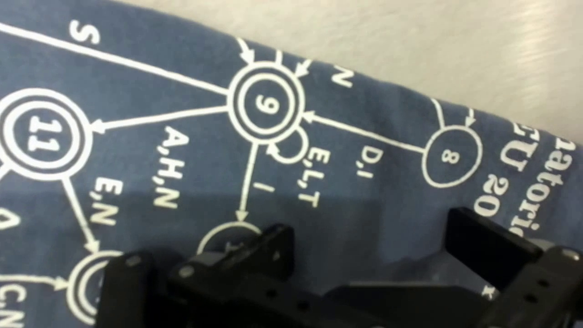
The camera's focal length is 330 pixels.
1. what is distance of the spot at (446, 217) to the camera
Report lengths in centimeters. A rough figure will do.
15 cm.
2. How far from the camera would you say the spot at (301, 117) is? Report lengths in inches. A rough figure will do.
5 in.
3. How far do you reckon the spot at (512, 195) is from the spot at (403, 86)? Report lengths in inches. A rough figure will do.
3 in.
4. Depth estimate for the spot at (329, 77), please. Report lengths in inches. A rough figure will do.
5 in.
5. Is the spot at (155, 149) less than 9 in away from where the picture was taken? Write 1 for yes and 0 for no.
1
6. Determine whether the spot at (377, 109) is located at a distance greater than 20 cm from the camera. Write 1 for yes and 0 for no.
0
